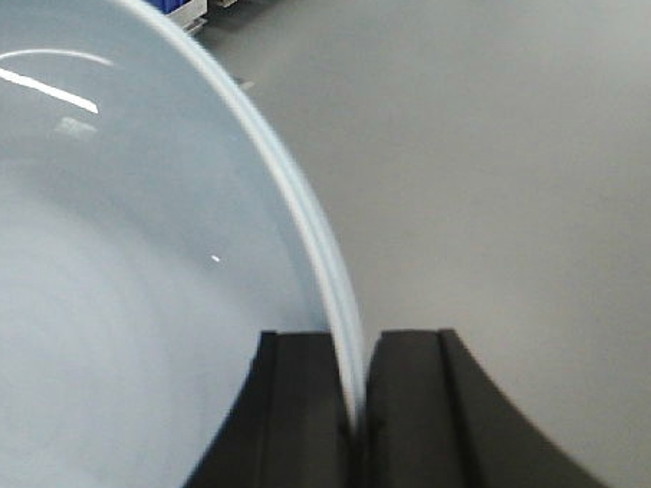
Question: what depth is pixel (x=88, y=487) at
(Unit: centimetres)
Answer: 15.2 cm, roughly.

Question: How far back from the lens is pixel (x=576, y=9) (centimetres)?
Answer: It's roughly 245.2 cm from the lens.

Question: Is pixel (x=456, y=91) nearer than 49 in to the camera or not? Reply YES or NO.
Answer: NO.

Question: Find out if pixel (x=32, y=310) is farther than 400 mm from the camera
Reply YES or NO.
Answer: NO.

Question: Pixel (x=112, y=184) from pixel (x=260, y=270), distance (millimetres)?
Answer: Roughly 39 mm.

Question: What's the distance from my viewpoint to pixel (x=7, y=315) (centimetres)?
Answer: 16.0 cm or so.

